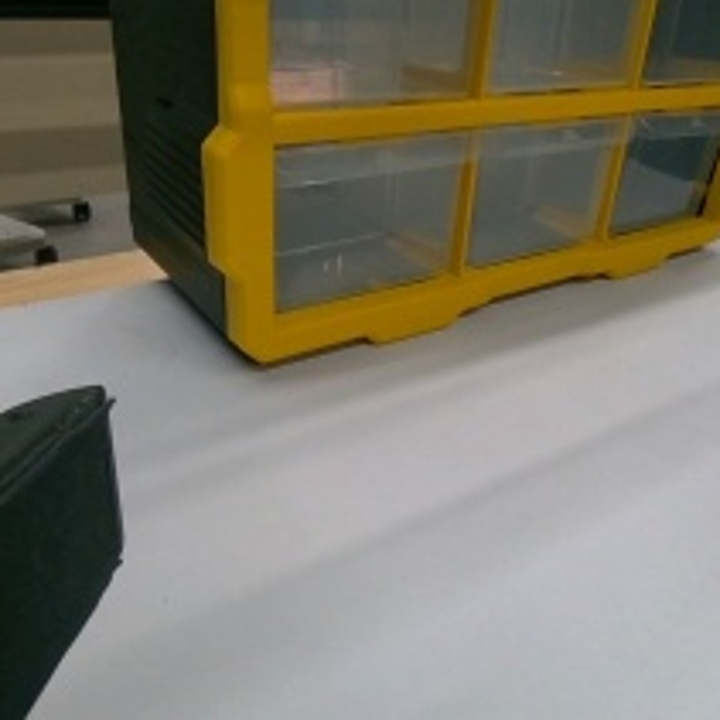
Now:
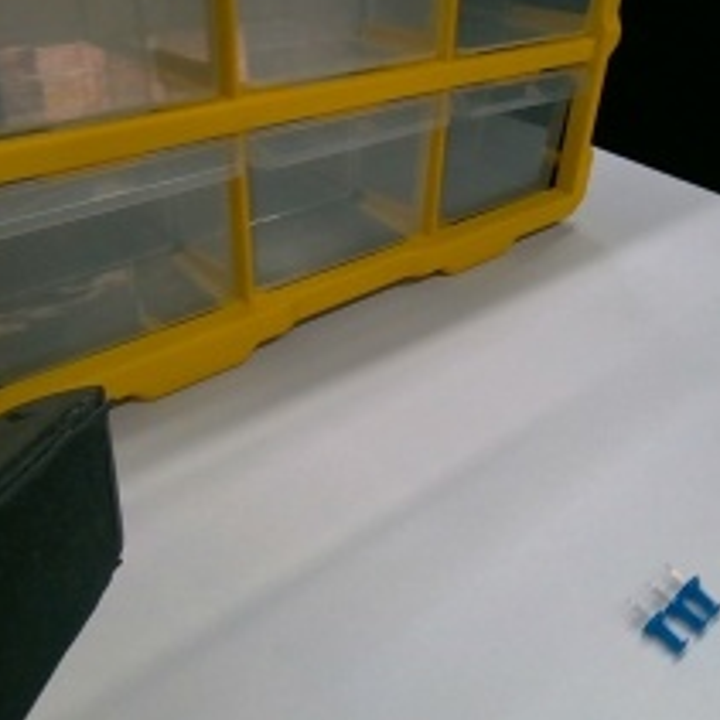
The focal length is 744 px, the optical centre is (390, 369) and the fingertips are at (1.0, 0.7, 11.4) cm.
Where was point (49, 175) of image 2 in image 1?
[350, 141]
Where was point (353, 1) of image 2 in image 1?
[549, 45]
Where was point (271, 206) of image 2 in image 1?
[482, 199]
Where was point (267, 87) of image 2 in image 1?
[502, 93]
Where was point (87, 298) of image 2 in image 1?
[333, 260]
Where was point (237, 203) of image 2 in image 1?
[465, 187]
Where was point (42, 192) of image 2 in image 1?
[343, 153]
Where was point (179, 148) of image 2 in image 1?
[436, 133]
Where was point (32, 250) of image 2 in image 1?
[306, 214]
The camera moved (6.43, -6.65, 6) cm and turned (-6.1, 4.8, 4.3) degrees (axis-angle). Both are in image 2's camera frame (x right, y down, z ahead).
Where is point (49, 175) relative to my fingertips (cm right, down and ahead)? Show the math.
Match in image 1: (350, 141)
Lens distortion: small
Corrected for the turn = (350, 141) rotated by (6.1, -4.8, -4.3) degrees = (263, 55)
Disparity in x = 263 - 49 = 214 px
Pixels from centre = 263 - 390 = -127 px
Depth = (focal length * move right - pixels from centre * move ahead) / disparity = (744 * 6.43 - (-127) * 6) / 214 = (4783.92 - (-762)) / 214 = 5545.92 / 214 = 25.9 cm
Right of the camera = (x - centre x) * depth / focal length = (49 - 390) * 25.9 / 744 = -11.9 cm
Down from the camera = (y - centre y) * depth / focal length = (175 - 369) * 25.9 / 744 = -6.8 cm
From the fingertips = (right, down, depth) - fingertips = (-11.9, -6.8, 25.9) - (1.0, 0.7, 11.4) = (-12.9, -7.5, 14.5) cm
Would closing now pinch that exact spot? no
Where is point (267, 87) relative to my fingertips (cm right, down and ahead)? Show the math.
Match in image 1: (502, 93)
Lens distortion: small
Corrected for the turn = (502, 93) rotated by (6.1, -4.8, -4.3) degrees = (418, -4)
Disparity in x = 418 - 267 = 151 px
Pixels from centre = 418 - 390 = 28 px
Depth = (focal length * move right - pixels from centre * move ahead) / disparity = (744 * 6.43 - 28 * 6) / 151 = (4783.92 - 168) / 151 = 4615.92 / 151 = 30.6 cm
Right of the camera = (x - centre x) * depth / focal length = (267 - 390) * 30.6 / 744 = -5.1 cm
Down from the camera = (y - centre y) * depth / focal length = (87 - 369) * 30.6 / 744 = -11.6 cm
From the fingertips = (right, down, depth) - fingertips = (-5.1, -11.6, 30.6) - (1.0, 0.7, 11.4) = (-6.1, -12.3, 19.2) cm
Would closing now pinch that exact spot? no
